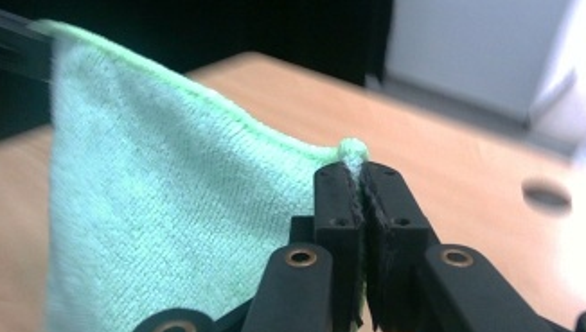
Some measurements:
In three-dimensional space, how far apart are the point at x=549, y=244 and the point at x=207, y=113? Answer: 35.0 cm
In three-dimensional space, how far apart are the point at x=247, y=51 and the point at x=556, y=56? Answer: 121.7 cm
In three-dimensional space, how far apart are the point at x=187, y=106 and the point at x=410, y=92? Answer: 194.8 cm
Checking: how far is the point at x=410, y=92 from my camera right now? Answer: 195.6 cm
Report the depth difference of the point at x=247, y=51 with respect to the point at x=207, y=113. Answer: 121.8 cm
